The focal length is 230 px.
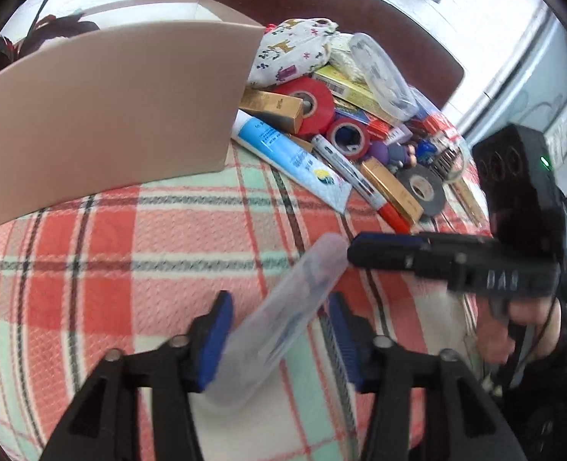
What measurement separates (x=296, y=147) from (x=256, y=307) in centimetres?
14.2

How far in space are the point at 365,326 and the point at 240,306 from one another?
0.071 m

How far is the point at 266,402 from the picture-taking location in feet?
0.331

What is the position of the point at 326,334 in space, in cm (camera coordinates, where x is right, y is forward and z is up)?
(2.7, 13.4, -6.5)

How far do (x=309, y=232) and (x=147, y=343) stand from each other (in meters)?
0.133

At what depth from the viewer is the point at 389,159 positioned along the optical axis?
23.8cm

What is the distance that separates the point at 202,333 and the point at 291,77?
24.0 cm

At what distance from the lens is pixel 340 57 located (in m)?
0.238

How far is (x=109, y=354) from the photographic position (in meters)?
0.059

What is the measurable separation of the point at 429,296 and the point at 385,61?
10.76 inches

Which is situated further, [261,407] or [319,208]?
[319,208]

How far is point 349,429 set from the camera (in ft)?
0.332

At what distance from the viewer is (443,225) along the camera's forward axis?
0.262 m

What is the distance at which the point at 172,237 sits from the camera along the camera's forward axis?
0.444 feet

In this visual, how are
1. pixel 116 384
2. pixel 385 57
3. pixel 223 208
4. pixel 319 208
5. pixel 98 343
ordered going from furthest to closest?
pixel 385 57
pixel 319 208
pixel 223 208
pixel 98 343
pixel 116 384

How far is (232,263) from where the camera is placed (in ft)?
0.461

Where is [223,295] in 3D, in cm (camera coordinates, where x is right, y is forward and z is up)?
(-3.0, 10.9, -3.2)

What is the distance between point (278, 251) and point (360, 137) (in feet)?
0.544

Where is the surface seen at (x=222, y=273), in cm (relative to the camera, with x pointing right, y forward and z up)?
(-3.7, 13.5, -2.5)

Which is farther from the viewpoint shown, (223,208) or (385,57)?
(385,57)

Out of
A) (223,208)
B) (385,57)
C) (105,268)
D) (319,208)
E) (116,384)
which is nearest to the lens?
(116,384)

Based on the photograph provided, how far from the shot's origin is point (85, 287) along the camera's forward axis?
0.097 metres

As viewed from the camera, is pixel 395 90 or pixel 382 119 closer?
pixel 395 90
